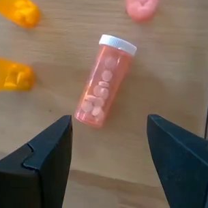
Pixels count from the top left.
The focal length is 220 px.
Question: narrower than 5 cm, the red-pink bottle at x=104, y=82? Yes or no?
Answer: yes

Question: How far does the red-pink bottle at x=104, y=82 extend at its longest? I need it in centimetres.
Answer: 6.4

